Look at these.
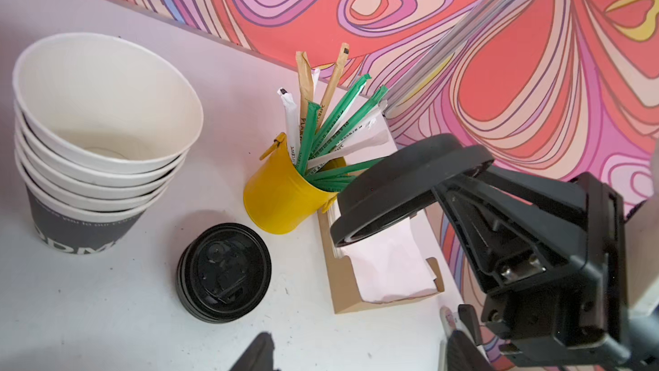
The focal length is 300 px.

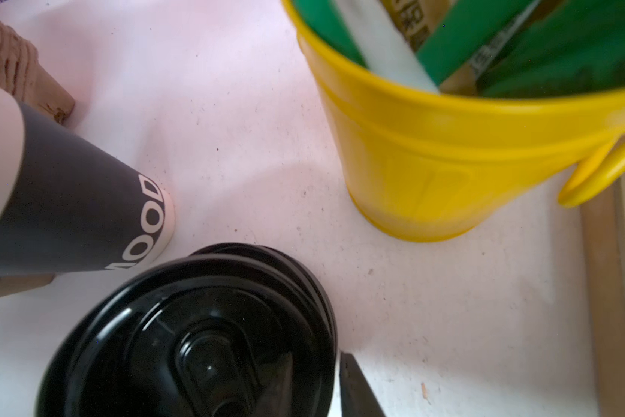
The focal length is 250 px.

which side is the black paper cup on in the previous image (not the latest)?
left
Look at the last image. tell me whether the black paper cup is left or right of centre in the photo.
left
